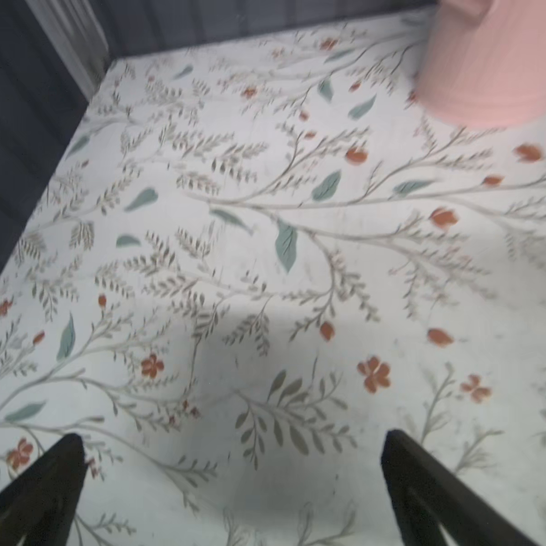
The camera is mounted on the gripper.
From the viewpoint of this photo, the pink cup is seven inches away.
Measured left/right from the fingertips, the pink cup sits six inches to the right.
